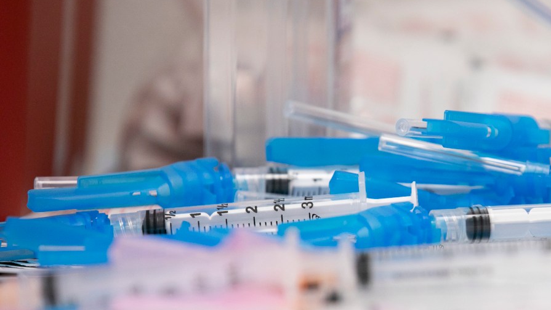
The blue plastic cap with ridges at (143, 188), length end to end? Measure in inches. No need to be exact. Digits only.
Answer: 2
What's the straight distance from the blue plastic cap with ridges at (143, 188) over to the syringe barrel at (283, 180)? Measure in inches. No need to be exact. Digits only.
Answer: 2
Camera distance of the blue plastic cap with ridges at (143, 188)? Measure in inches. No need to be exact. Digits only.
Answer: 10
